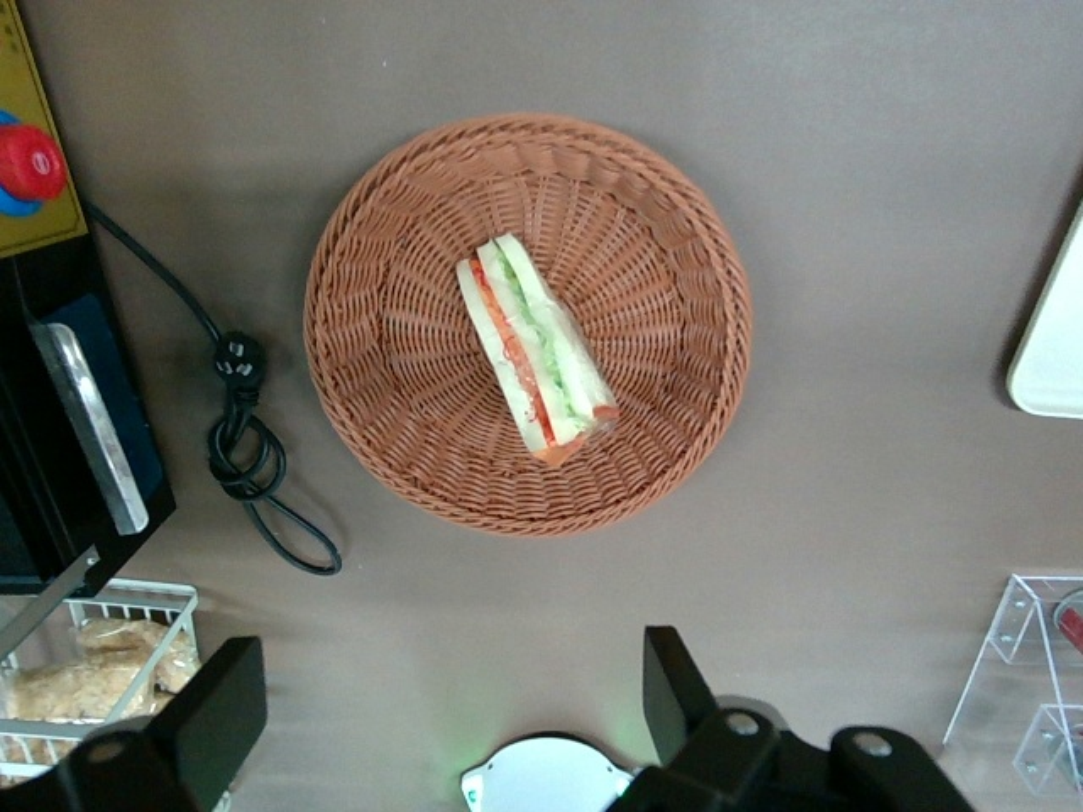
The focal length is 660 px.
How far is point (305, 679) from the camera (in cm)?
65.1
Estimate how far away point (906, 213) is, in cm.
44.0
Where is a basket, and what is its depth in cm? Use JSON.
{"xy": [379, 340], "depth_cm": 48.1}
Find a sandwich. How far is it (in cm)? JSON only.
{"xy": [533, 347], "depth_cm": 39.5}
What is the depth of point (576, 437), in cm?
37.3
